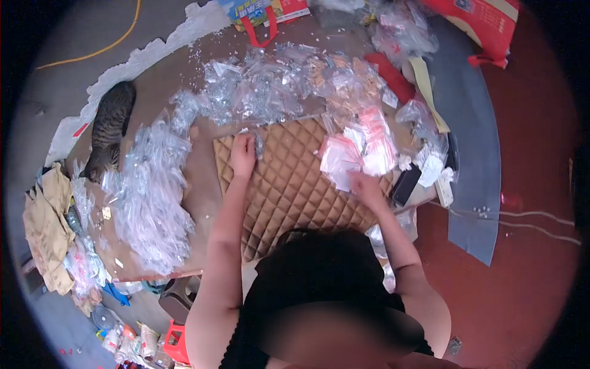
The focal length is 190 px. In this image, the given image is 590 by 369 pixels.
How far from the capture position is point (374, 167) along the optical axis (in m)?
0.592

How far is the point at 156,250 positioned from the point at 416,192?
1002 mm

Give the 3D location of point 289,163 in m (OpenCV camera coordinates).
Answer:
(-0.029, -0.077, 0.574)

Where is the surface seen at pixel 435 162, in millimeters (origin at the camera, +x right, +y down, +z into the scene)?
(528, -103, 583)

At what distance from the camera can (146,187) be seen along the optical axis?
517mm

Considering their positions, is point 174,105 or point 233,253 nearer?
point 233,253

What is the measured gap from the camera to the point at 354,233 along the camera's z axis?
1.967 ft

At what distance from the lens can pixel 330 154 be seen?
0.572 metres

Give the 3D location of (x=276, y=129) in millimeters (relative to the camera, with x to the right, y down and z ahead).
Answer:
(-67, -178, 551)

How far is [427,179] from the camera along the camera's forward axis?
0.610 meters

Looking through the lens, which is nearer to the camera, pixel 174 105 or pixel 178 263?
pixel 174 105

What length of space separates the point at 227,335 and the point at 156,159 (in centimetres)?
57.7

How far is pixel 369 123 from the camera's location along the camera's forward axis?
0.547m

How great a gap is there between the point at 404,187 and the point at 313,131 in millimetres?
378

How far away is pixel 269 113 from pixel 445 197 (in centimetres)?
72.0

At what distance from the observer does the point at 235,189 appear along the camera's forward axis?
18.95 inches

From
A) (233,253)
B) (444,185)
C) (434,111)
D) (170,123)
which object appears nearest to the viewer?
(233,253)

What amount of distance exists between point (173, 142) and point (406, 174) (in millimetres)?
809

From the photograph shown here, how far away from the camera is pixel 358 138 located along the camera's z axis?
0.563m

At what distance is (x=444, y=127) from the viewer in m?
0.460

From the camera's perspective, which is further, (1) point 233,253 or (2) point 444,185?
(2) point 444,185

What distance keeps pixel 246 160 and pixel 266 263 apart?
34.0 centimetres

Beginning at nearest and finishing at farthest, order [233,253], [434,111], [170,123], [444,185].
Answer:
[233,253] → [434,111] → [170,123] → [444,185]
